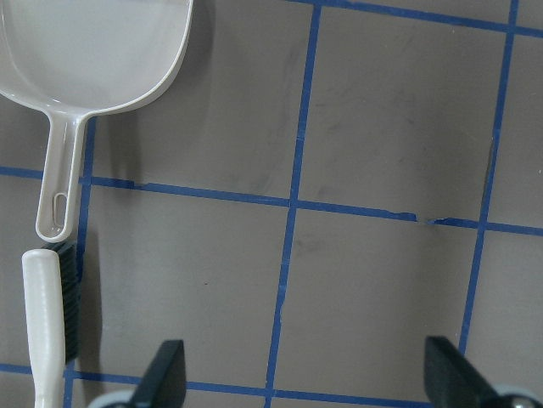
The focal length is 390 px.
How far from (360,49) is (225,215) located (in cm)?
25.2

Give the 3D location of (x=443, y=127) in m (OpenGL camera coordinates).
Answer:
(0.201, 0.088, -0.473)

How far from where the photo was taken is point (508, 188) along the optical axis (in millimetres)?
483

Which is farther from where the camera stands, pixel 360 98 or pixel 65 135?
pixel 360 98

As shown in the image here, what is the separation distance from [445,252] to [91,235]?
42.9 cm

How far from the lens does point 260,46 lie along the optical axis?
45.5 centimetres

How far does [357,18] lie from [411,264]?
0.991 feet

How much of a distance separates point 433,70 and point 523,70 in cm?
11.2

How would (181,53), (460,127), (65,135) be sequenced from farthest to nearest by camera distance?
(460,127) > (181,53) > (65,135)

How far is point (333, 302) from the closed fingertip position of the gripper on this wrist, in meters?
0.336

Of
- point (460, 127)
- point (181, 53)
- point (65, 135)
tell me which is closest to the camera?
point (65, 135)

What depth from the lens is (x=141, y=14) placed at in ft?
1.461

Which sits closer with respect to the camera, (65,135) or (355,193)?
(65,135)

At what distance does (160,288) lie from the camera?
473 millimetres

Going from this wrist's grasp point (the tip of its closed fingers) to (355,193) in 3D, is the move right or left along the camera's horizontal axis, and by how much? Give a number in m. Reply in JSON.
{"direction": "right", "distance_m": 0.085}

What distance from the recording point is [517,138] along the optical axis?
478mm

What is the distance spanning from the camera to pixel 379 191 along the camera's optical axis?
18.73 inches

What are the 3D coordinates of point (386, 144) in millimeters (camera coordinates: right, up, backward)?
(132, 68, -471)

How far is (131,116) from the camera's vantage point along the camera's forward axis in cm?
45.6

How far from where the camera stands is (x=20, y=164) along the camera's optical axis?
455 millimetres

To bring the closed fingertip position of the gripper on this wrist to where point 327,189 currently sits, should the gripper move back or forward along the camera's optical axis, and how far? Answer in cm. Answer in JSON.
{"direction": "forward", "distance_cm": 31.3}

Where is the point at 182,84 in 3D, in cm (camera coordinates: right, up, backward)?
(-10.9, 13.5, -45.6)

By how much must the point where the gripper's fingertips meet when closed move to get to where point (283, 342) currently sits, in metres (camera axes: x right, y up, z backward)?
(-0.002, -0.115, -0.325)

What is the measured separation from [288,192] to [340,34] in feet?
0.638

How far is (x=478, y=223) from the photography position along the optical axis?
48.5 centimetres

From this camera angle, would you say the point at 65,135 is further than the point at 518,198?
No

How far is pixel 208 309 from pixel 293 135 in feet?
0.768
